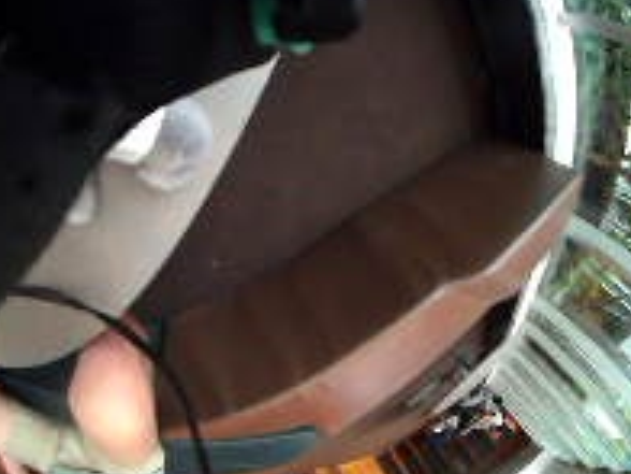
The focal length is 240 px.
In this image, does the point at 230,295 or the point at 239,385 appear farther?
the point at 230,295

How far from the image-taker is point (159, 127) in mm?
143

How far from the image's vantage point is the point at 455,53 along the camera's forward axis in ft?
2.119

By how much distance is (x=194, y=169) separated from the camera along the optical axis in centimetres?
16.8

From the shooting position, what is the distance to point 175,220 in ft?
0.591

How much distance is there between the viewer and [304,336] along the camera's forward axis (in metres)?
0.590

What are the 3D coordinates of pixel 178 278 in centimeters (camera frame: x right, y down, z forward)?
(-43.8, 13.2, 71.0)

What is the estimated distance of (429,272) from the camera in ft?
1.854

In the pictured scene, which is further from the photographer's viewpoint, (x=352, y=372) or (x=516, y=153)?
(x=516, y=153)

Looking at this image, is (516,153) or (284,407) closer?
(284,407)

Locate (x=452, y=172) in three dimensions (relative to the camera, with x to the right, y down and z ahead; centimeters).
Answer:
(50.0, -24.0, 80.1)

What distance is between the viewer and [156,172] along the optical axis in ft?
0.515

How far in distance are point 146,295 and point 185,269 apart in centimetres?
18.5

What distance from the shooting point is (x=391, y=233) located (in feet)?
2.353

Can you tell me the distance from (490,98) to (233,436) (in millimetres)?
1495

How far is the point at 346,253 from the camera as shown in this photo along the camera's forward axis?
0.736m

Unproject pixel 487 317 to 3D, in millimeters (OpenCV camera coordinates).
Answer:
(1658, 772, 1943)

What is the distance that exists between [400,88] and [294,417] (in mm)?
1009

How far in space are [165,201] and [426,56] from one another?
0.867 m

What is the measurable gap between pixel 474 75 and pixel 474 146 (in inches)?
11.45

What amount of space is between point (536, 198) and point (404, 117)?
0.488 m
